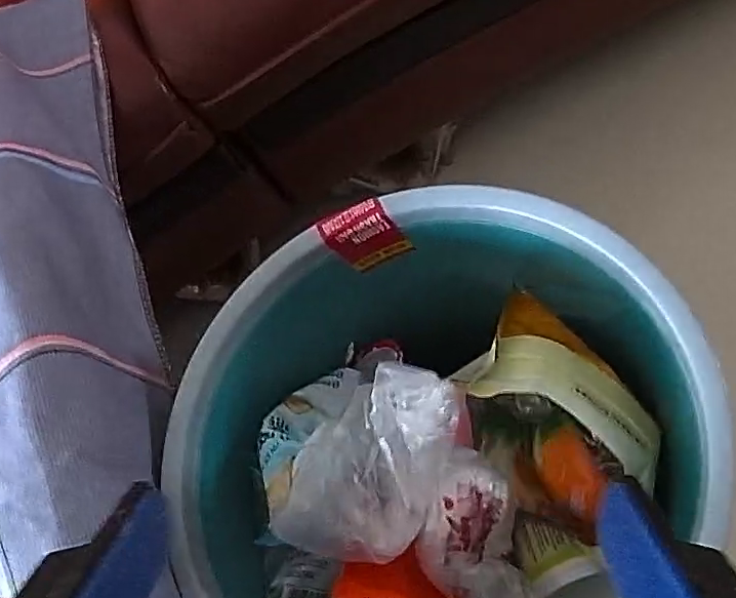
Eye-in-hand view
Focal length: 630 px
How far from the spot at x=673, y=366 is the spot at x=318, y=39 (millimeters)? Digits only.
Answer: 389
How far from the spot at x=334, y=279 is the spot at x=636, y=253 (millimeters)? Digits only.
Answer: 138
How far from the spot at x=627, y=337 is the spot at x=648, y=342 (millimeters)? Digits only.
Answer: 15
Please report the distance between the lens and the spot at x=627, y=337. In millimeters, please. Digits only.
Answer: 248
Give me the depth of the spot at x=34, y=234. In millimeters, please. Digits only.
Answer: 296
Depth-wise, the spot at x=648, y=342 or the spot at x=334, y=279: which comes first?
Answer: spot at x=648, y=342
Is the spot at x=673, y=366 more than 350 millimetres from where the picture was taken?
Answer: No.
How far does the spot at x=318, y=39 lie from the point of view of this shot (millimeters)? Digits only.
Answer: 483
